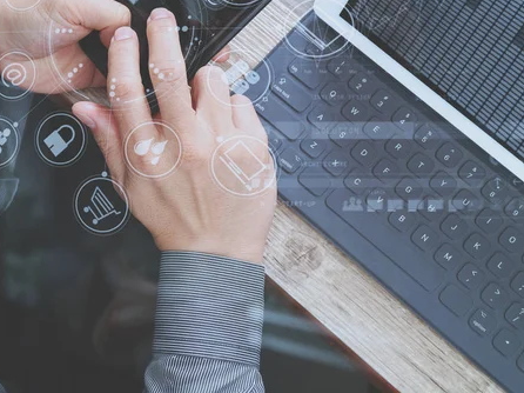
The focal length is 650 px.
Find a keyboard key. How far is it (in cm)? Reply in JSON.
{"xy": [387, 242], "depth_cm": 38.4}
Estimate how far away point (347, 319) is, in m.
0.387
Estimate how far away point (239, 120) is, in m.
0.391
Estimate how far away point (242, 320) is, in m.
0.393
